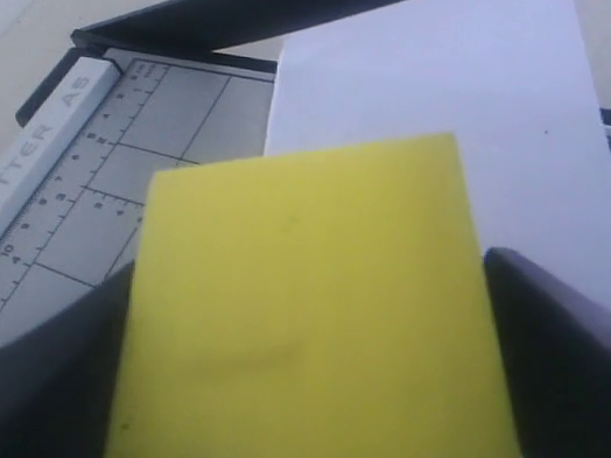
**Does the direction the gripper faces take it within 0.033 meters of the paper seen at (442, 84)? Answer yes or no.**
No.

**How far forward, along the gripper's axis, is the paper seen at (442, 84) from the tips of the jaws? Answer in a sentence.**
It's 0.087 meters.

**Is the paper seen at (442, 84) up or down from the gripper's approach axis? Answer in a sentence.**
Shift up.

